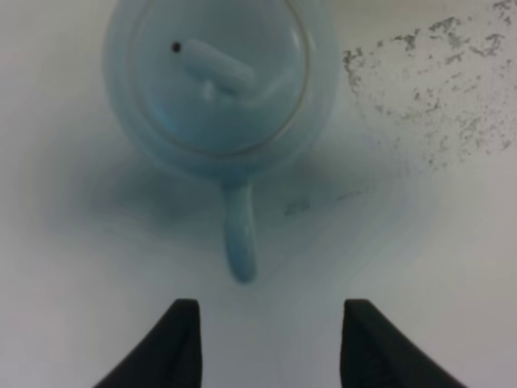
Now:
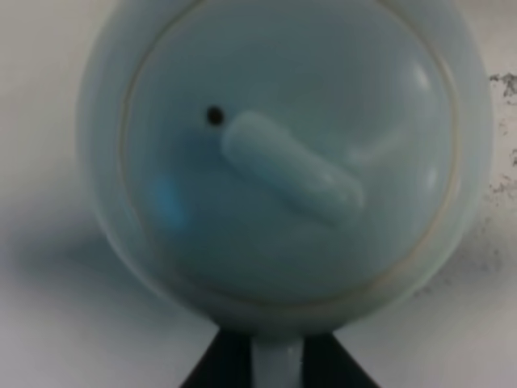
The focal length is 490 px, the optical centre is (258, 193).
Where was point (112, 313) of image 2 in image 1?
[137, 219]
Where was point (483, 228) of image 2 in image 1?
[403, 150]
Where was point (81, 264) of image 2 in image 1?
[115, 182]
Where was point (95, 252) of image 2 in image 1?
[125, 173]
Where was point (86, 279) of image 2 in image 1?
[118, 193]
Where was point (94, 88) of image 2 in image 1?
[126, 50]
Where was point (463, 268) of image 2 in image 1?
[390, 180]
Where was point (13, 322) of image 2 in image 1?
[62, 228]
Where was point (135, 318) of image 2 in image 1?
[154, 222]
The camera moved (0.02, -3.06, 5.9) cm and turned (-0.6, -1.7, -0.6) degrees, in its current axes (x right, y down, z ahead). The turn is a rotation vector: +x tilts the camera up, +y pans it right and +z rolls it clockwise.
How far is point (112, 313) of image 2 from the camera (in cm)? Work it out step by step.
Match in image 1: (137, 219)
Lens distortion: small
Without the rotation = (137, 219) rotated by (0.6, 1.7, 0.6) degrees = (152, 213)
Disparity in y = 213 - 313 = -100 px
Pixels from centre = 213 - 193 = 20 px
Depth = (focal length × move down - pixels from centre × move ahead) / disparity = (490 × (-3.06) - 20 × 5.9) / (-100) = (-1499.4 - 118) / (-100) = -1617.4 / (-100) = 16.2 cm
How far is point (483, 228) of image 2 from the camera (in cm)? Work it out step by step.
Match in image 1: (403, 150)
Lens distortion: small
Without the rotation = (403, 150) rotated by (0.6, 1.7, 0.6) degrees = (420, 146)
Disparity in y = 146 - 228 = -82 px
Pixels from centre = 146 - 193 = -47 px
Depth = (focal length × move down - pixels from centre × move ahead) / disparity = (490 × (-3.06) - (-47) × 5.9) / (-82) = (-1499.4 - (-277.3)) / (-82) = -1222.1 / (-82) = 14.9 cm
